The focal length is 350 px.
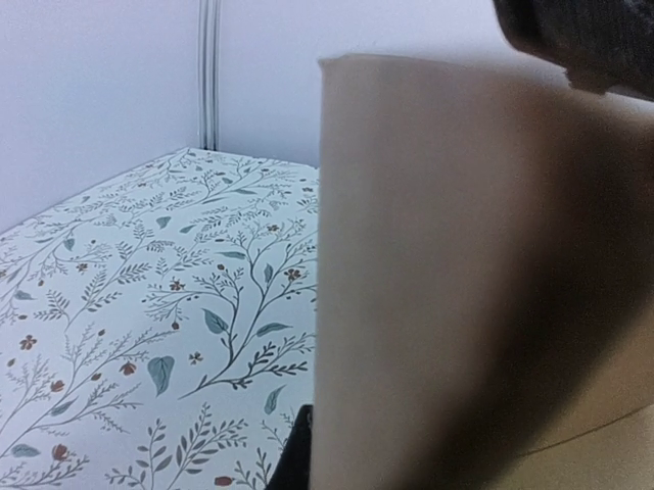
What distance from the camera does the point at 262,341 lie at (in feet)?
0.797

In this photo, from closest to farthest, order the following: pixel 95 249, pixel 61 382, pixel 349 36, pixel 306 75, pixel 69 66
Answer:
pixel 61 382
pixel 95 249
pixel 69 66
pixel 349 36
pixel 306 75

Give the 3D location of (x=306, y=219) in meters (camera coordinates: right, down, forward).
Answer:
(-0.021, -0.024, 0.415)

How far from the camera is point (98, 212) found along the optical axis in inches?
15.51

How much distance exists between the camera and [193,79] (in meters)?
0.622

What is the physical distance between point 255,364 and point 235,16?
0.650m

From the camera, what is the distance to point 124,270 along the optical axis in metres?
0.298

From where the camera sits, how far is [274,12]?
0.554 meters

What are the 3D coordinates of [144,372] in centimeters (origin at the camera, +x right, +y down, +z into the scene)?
(-12.1, 9.0, 20.4)

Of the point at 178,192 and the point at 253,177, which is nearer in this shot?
the point at 178,192

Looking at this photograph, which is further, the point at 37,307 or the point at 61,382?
the point at 37,307

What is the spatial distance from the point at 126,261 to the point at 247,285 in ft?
0.434

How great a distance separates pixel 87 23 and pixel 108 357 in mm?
467

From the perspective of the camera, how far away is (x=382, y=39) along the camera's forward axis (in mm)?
513

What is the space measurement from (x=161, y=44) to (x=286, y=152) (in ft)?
1.060

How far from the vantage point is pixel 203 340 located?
23.7 centimetres

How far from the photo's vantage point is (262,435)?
17.7 cm

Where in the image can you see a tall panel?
[460,286]
